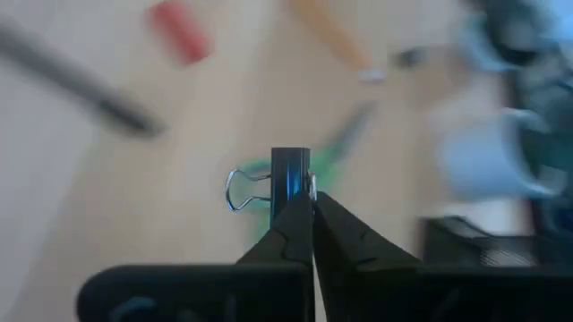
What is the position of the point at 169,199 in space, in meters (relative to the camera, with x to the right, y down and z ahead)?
(-0.080, 0.027, 0.200)

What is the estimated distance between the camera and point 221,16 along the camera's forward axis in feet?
0.877

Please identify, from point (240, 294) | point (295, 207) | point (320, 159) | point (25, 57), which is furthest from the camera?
point (320, 159)

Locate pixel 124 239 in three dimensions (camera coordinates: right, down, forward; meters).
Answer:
(-0.102, 0.050, 0.181)

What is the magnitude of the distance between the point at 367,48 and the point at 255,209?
25.4 cm

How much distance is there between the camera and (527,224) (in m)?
0.399

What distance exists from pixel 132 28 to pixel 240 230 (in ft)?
0.582

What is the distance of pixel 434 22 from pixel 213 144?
433mm

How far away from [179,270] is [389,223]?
285mm

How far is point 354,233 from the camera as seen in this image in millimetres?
72

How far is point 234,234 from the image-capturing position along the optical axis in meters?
0.214

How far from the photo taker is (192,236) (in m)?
0.200

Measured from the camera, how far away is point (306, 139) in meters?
0.272

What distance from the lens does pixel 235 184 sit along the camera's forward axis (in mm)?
225

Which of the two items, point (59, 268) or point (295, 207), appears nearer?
point (295, 207)

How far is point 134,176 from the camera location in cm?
19.4

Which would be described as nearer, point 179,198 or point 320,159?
point 179,198

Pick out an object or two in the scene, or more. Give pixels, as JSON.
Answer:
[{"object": "binder clip", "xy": [288, 177]}]
